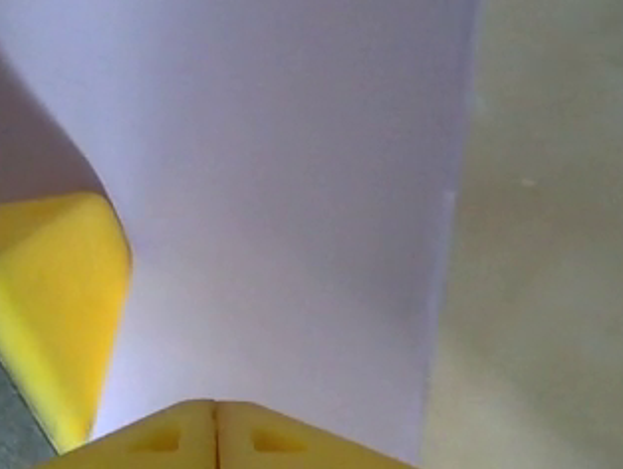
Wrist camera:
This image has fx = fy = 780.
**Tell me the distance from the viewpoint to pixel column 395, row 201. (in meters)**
0.106 m

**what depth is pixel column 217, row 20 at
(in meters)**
0.116 m

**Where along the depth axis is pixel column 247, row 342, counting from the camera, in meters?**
0.134 m

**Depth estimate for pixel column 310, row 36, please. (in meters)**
0.106 m

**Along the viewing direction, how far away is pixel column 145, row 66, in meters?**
0.127 m

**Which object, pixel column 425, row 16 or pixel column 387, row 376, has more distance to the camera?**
Pixel column 387, row 376

